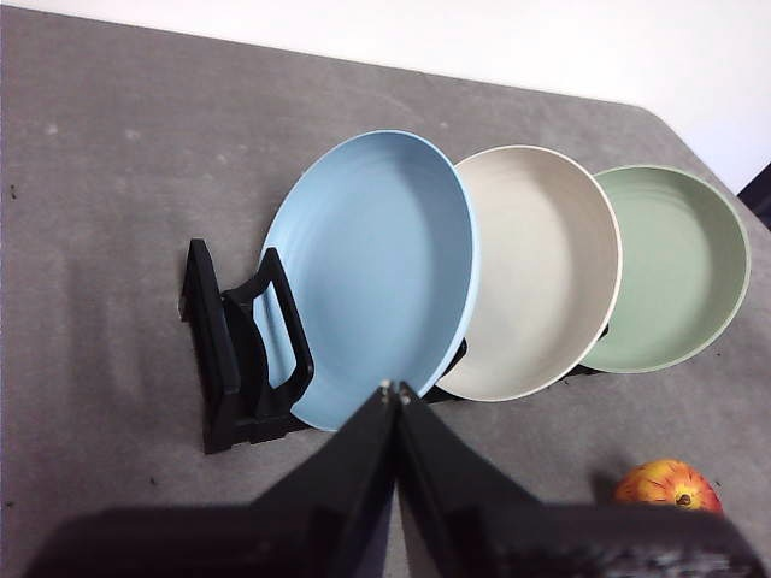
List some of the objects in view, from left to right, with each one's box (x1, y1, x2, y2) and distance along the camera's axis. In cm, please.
- black dish rack: [179, 238, 314, 454], 33.2 cm
- blue plate: [254, 130, 479, 431], 38.5 cm
- green plate: [582, 166, 751, 373], 49.3 cm
- red apple: [614, 459, 723, 513], 40.8 cm

